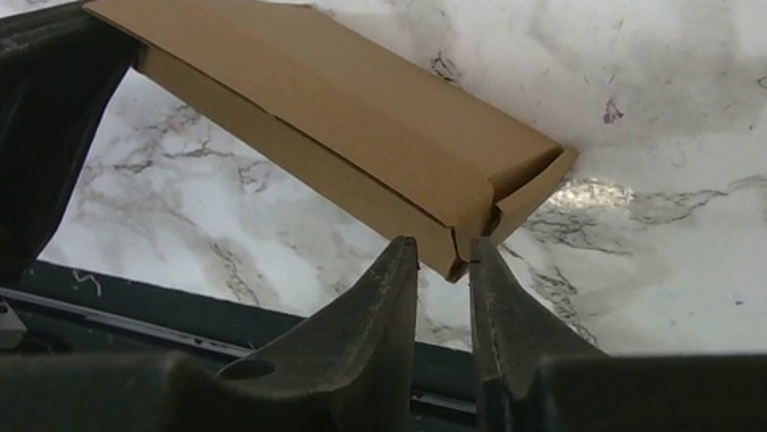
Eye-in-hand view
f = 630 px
Tell me how far the end effector's fingertips are from the box located at <339, 119>.
A) 49 millimeters
B) 30 millimeters
C) 19 millimeters
A)
